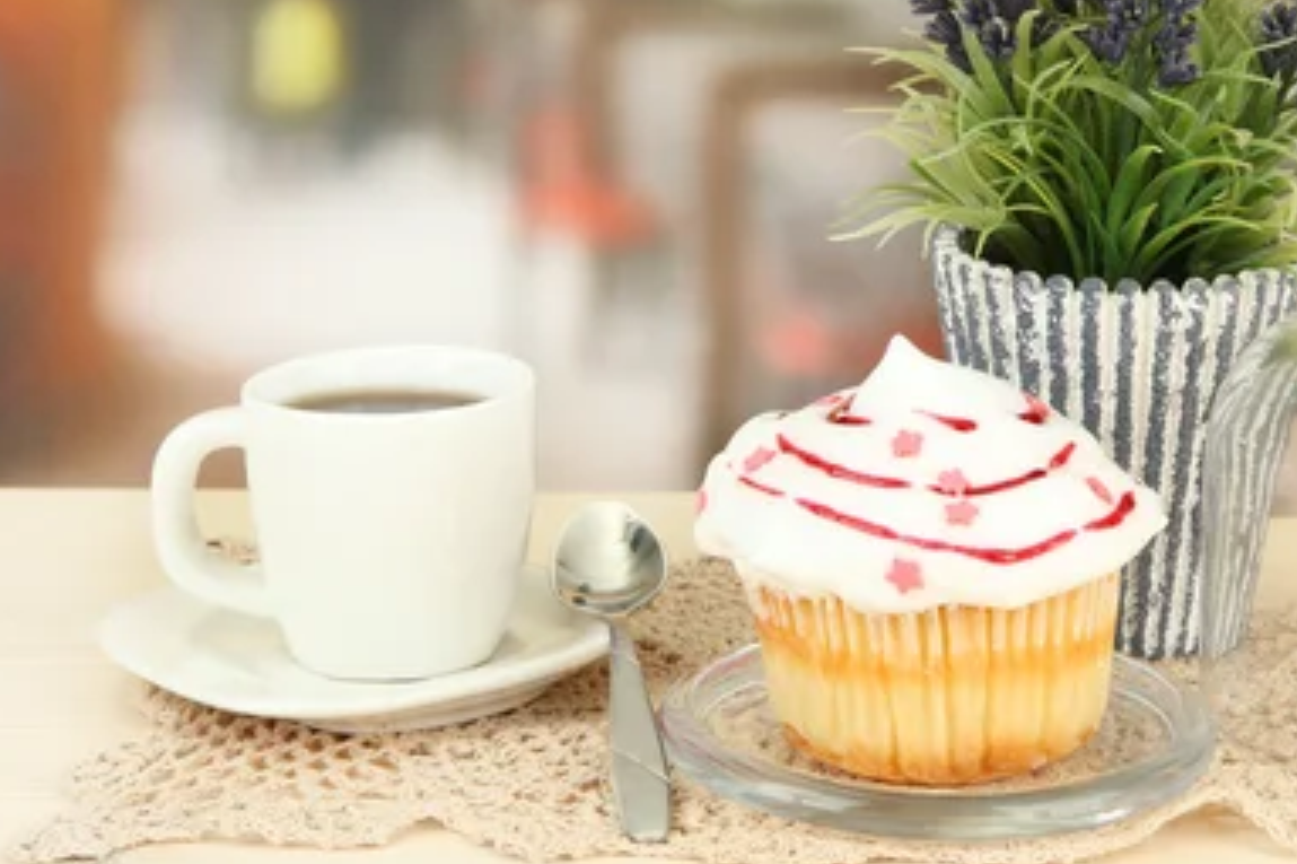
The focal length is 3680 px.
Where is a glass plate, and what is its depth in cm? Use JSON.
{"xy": [987, 811], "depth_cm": 73.9}
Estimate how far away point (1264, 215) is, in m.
0.832
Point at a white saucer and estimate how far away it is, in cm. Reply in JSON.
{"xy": [340, 706], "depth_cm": 78.0}
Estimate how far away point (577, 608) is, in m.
0.834
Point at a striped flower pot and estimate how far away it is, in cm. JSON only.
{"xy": [1129, 408], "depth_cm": 82.7}
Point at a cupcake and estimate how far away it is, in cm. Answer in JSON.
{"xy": [929, 570], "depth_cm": 74.1}
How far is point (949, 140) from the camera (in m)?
0.844
